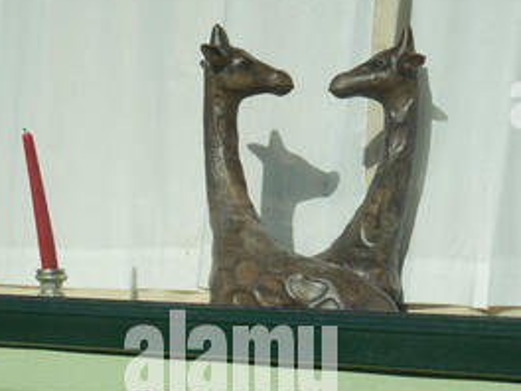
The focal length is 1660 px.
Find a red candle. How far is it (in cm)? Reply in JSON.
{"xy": [40, 206], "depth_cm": 209.9}
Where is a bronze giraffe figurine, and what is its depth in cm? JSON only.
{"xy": [239, 216], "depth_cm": 207.3}
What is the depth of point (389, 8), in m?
2.090
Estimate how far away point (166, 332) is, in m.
1.985
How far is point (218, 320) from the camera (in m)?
1.944
